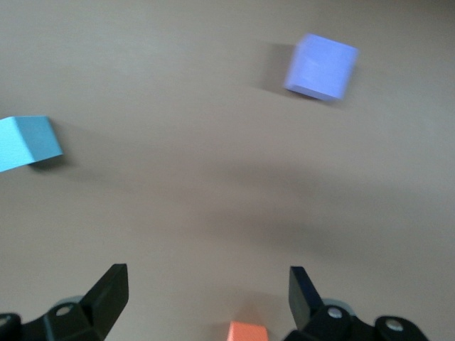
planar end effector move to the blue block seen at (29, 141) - Left by 24.3 cm; up by 7.6 cm.
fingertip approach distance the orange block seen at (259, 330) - 27.4 cm.
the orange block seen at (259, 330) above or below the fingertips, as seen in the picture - Below.
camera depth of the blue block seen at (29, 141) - 34.9 cm.
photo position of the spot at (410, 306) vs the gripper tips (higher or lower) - Lower.
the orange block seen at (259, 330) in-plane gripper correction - Right by 6.5 cm; down by 24.5 cm.
